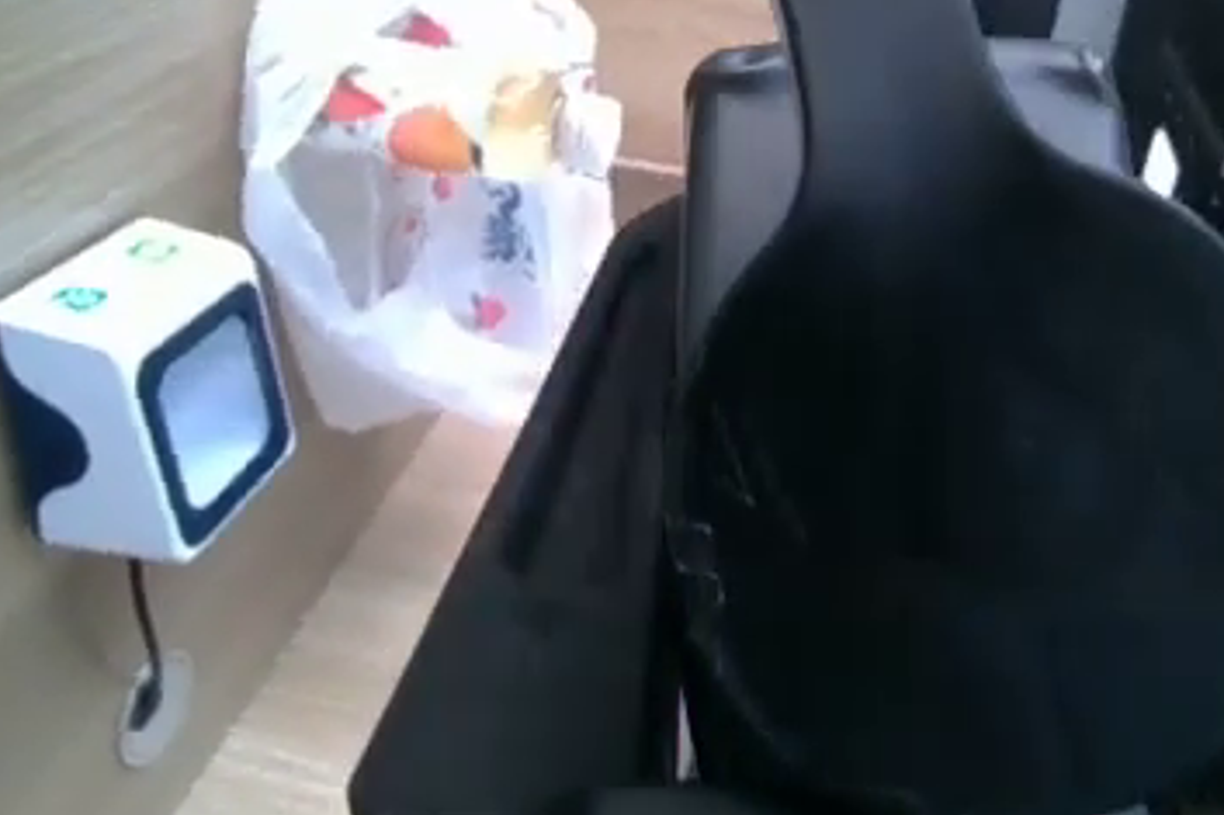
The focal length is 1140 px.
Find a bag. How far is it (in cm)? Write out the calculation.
Location: (431, 123)
Edges: (244, 136), (615, 136)
Size in pixels = 615 − 244 = 371 px
True size ≈ 17.5 cm
Distance = focal length × true size ÷ size in pixels = 1140 × 17.5 ÷ 371 = 53.8 cm
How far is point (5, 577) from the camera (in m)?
0.451
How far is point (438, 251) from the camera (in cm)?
74.1
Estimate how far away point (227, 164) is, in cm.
55.4
